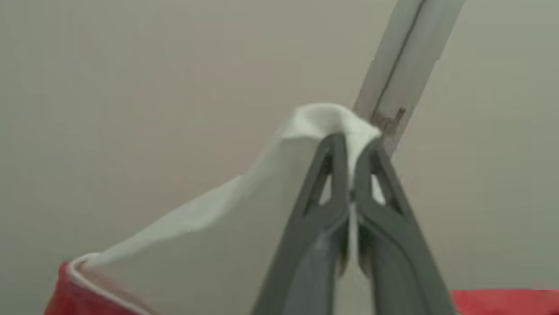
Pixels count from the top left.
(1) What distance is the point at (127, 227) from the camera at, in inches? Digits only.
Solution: 18.3
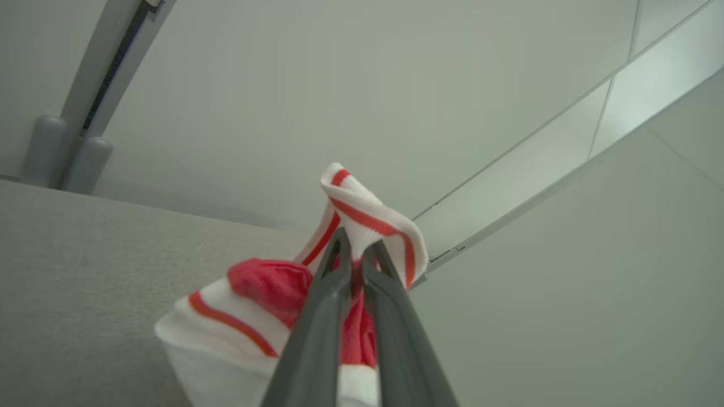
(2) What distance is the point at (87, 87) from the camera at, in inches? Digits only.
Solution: 15.8
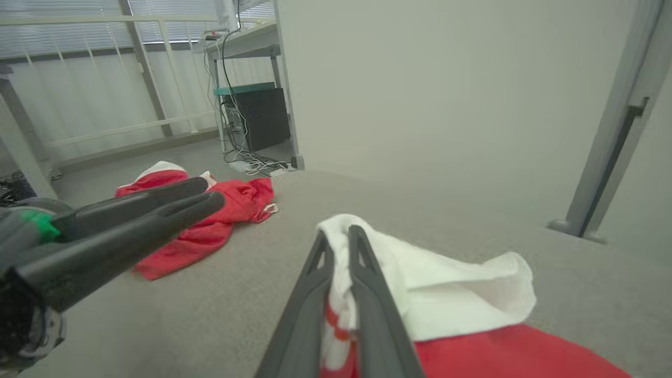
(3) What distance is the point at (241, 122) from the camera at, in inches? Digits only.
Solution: 75.1
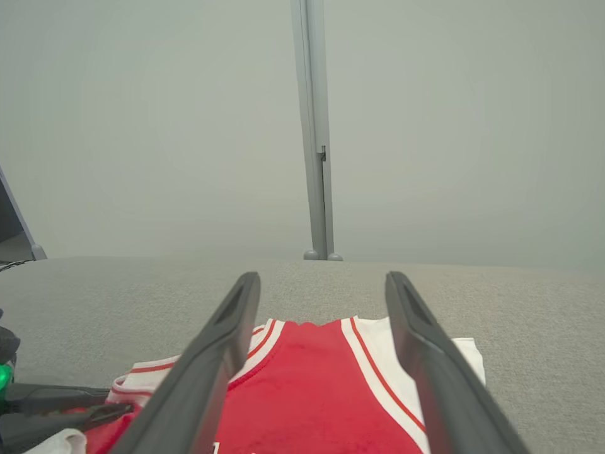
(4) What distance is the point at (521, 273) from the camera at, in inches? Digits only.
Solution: 16.2
